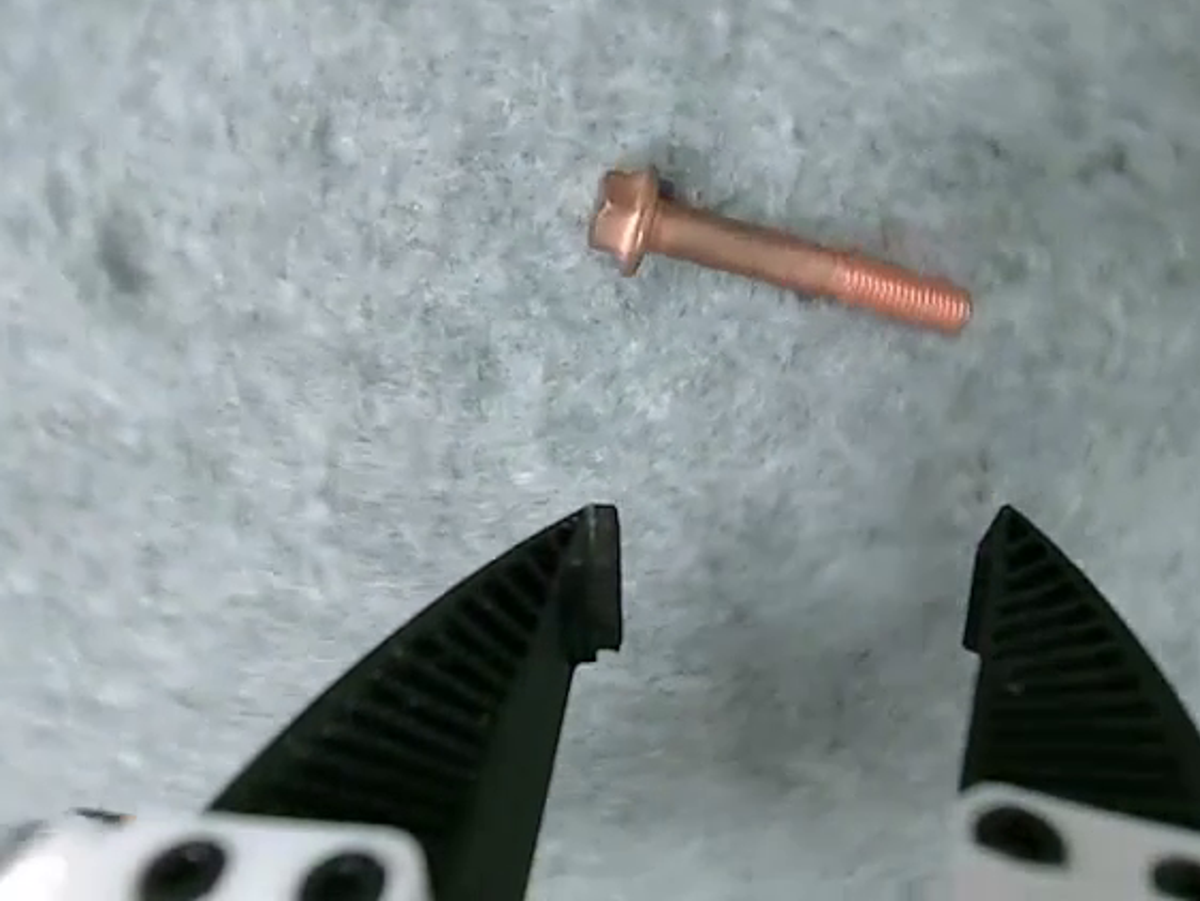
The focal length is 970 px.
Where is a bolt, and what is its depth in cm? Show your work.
Pixel: (780, 261)
Edge pixels: (593, 213), (949, 280)
Apparent span = √((949 - 593)² + (280 - 213)²) = 362 px
Real span ≈ 6.9 cm
Distance from the camera = focal length × real span / apparent span = 970 × 6.9 / 362 = 18.5 cm
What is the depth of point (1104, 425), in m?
0.20
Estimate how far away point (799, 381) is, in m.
0.20
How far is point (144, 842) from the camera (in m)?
0.07
